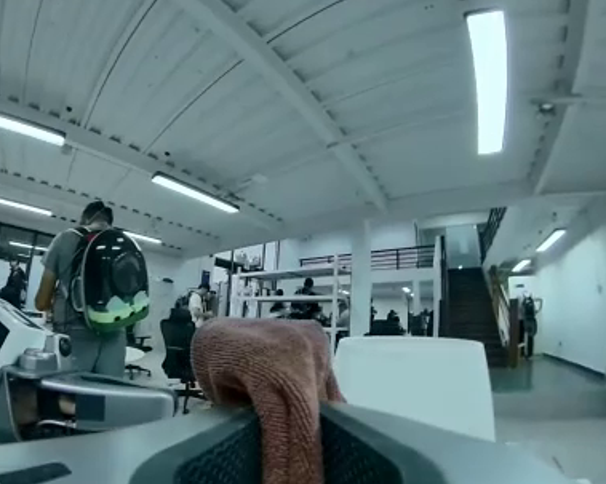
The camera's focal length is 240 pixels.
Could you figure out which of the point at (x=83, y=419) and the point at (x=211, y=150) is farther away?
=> point at (x=211, y=150)
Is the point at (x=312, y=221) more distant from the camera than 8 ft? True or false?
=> True
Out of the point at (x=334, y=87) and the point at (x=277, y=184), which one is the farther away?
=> point at (x=277, y=184)
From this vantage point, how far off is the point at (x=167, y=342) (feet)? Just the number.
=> 8.1
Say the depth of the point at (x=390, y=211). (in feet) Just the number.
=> 11.5
